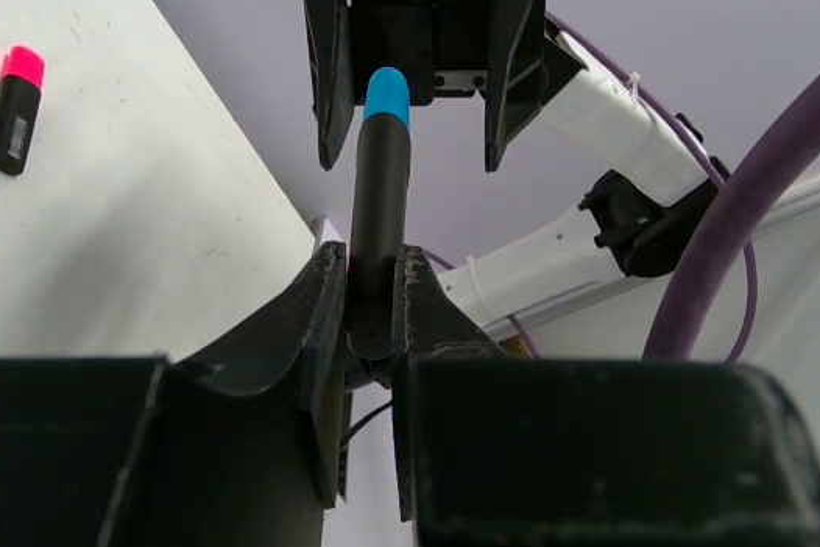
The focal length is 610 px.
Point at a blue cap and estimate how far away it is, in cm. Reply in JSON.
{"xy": [387, 97], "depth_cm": 19.3}
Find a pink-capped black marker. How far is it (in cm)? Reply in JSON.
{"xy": [21, 83], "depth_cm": 42.5}
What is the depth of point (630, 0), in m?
0.745
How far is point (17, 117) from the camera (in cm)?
41.0
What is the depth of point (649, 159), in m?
0.486
